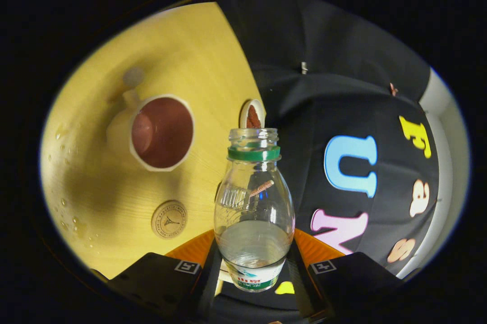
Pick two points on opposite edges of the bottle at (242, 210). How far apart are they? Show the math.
Physical size ≈ 5.5 cm
Edges: (214, 210), (293, 210)
Size in the image = 293 - 214 = 79 px
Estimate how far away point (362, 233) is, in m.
0.482
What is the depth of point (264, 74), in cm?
79.8
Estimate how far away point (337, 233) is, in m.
0.514
